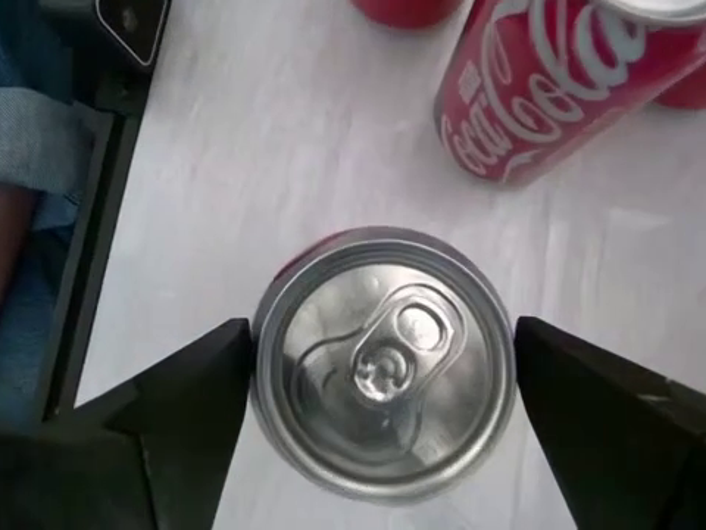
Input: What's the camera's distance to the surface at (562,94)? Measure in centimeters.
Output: Estimated at 13.7 centimeters.
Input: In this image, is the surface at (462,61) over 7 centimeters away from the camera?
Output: Yep.
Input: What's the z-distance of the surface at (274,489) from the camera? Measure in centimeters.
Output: That's 20.5 centimeters.
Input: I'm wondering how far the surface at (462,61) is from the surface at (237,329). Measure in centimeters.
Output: It comes to 12.7 centimeters.
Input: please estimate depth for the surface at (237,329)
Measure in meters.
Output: Looks like 0.098 meters.
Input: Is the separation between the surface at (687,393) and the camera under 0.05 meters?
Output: Nope.
